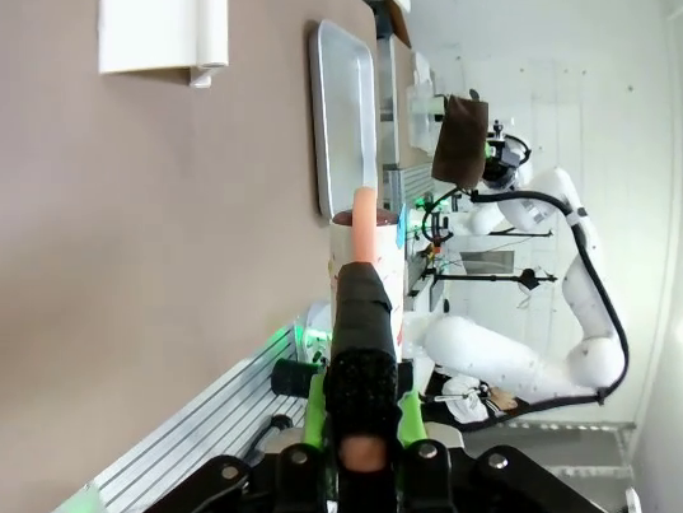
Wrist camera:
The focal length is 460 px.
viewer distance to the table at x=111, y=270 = 0.360 m
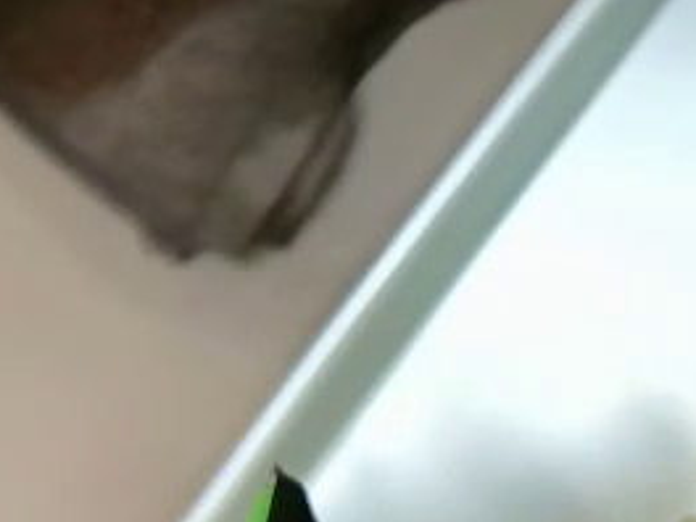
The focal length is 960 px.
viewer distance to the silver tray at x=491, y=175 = 0.235 m
